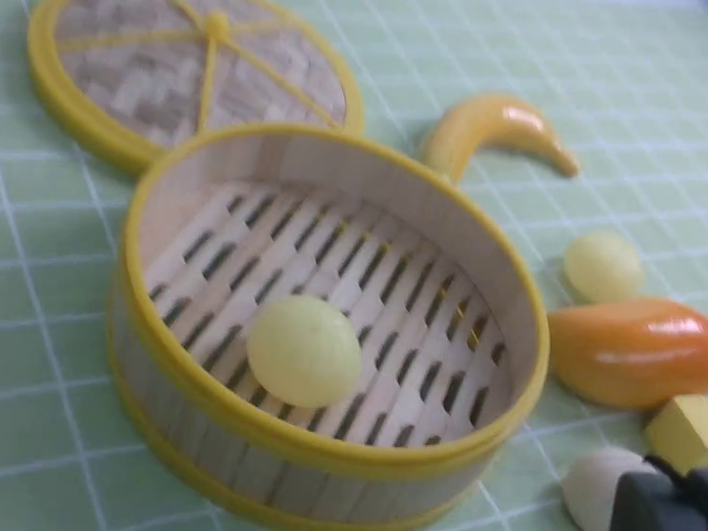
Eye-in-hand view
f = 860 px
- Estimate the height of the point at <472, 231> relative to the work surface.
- Relative to the work surface, the height of the point at <472, 231> is 5.7 centimetres.
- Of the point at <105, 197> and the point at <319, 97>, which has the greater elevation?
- The one that's higher is the point at <319, 97>.
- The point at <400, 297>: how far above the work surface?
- Measured up from the work surface, the point at <400, 297> is at 2.9 centimetres.
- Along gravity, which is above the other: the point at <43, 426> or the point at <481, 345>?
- The one that's higher is the point at <481, 345>.
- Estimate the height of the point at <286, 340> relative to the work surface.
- Measured up from the work surface, the point at <286, 340> is at 5.7 centimetres.
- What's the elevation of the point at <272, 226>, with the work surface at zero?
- Measured up from the work surface, the point at <272, 226> is at 2.8 centimetres.
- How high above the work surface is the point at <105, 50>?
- The point at <105, 50> is 2.9 centimetres above the work surface.
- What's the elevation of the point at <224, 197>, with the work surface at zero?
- The point at <224, 197> is 3.0 centimetres above the work surface.
